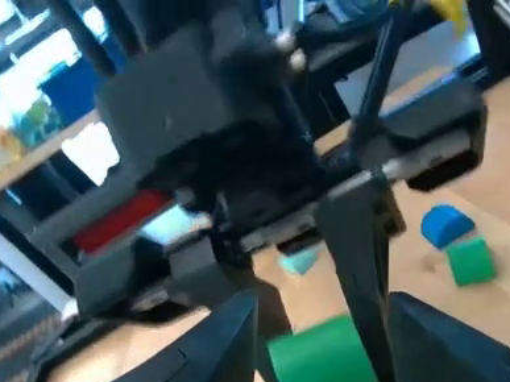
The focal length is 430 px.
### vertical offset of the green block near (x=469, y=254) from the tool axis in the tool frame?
6.4cm down

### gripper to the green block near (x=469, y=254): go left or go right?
right

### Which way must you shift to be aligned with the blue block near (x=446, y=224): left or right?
right

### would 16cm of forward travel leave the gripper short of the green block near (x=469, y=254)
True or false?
true

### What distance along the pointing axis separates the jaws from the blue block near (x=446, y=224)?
about 25.0cm

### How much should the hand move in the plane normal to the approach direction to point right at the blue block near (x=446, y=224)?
12.5cm right and 5.5cm down

